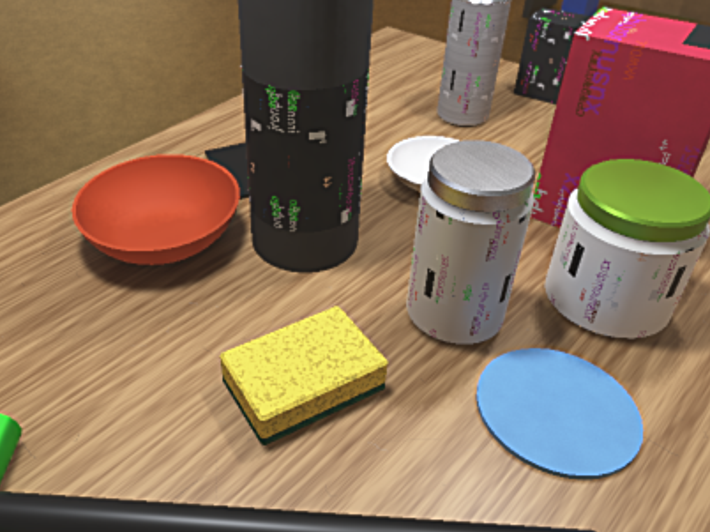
From the viewpoint of this photo, the sponge at (302, 373) is 16.1 inches away.
The distance of the can at (472, 52) from the sponge at (302, 373) is about 15.2 inches.
Weighing point (587, 151) against the can at (472, 52) for camera distance, the nearer is point (587, 151).
Of point (437, 174) and point (311, 186), the camera is farther from point (311, 186).
A string stretched from point (463, 165) to point (613, 52) would measure 6.1 inches.
Between point (463, 165) and point (709, 244), the object deeper in the scene is point (709, 244).
Point (587, 151) and point (311, 186) are 8.4 inches apart.
Along the camera's viewing axis, point (548, 285) is 19.8 inches out.
